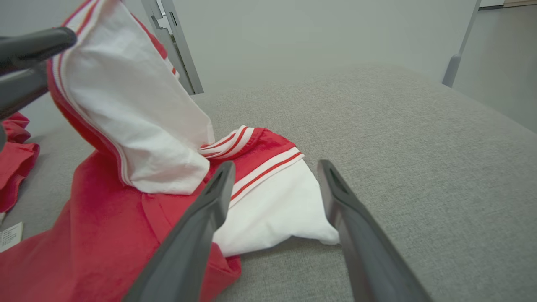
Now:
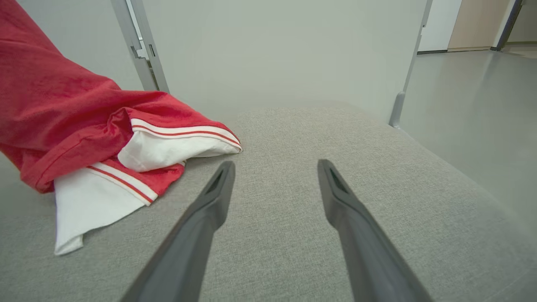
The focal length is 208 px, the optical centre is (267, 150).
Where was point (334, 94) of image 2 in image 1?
[377, 59]
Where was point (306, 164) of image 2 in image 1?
[364, 141]
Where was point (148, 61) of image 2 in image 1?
[172, 35]
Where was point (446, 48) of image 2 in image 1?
[502, 3]
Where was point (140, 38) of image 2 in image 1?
[160, 6]
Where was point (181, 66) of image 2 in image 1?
[205, 34]
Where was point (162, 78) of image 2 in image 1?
[186, 50]
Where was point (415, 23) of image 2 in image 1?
out of view
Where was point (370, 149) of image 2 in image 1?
[446, 121]
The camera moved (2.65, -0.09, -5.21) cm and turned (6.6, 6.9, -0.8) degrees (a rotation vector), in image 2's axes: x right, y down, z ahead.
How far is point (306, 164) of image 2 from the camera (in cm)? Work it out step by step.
Match in image 1: (364, 141)
Lens distortion: small
Corrected for the turn = (364, 141) rotated by (-6.6, -6.9, 0.8) degrees = (335, 166)
Disparity in x = 335 - 306 = 29 px
Pixels from centre = 335 - 267 = 68 px
Depth = (focal length * move right - pixels from centre * move ahead) / disparity = (208 * 2.65 - 68 * (-5.21)) / 29 = (551.2 - (-354.28)) / 29 = 905.48 / 29 = 31.2 cm
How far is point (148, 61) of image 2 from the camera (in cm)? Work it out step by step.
Match in image 1: (172, 35)
Lens distortion: small
Corrected for the turn = (172, 35) rotated by (-6.6, -6.9, 0.8) degrees = (148, 57)
Disparity in y = 57 - 61 = -4 px, too small to triangulate
Estimated depth ~ 66.7 cm
